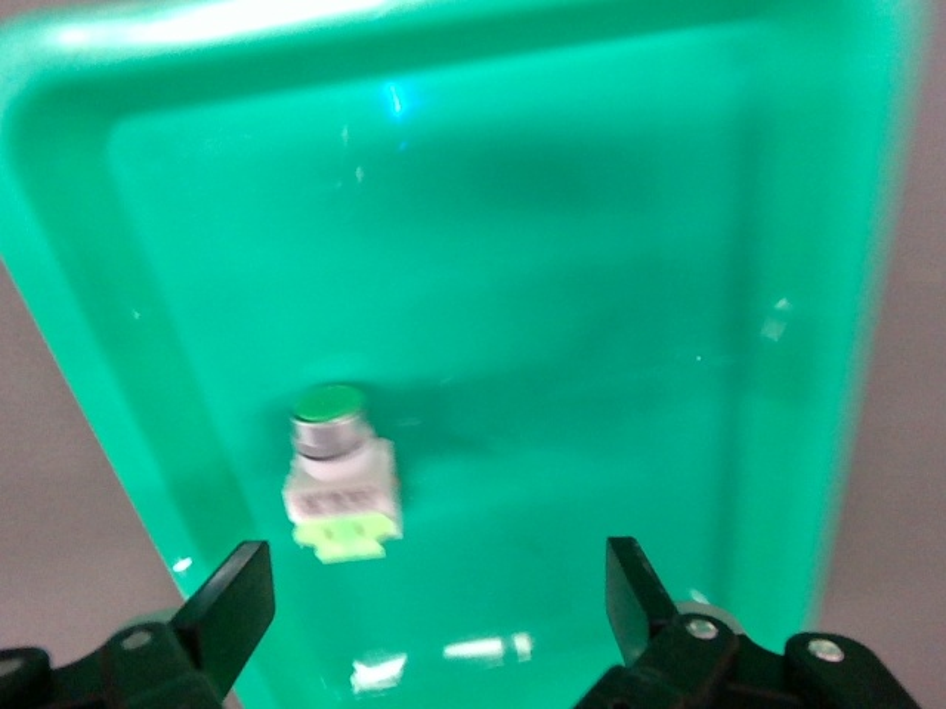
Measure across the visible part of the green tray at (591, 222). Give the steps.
Physical size ≈ 27.3 cm
Opposite edges: (55, 354), (861, 354)
Size in pixels = 861 - 55 = 806 px
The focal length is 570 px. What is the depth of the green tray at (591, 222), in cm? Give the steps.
Distance = focal length × physical size / size in pixels = 570 × 27.3 / 806 = 19.3 cm
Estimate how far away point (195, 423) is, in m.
0.221
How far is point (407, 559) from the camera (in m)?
0.266
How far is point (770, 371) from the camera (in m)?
0.224
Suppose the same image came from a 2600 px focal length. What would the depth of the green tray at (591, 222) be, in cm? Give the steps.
Distance = focal length × physical size / size in pixels = 2600 × 27.3 / 806 = 88.1 cm
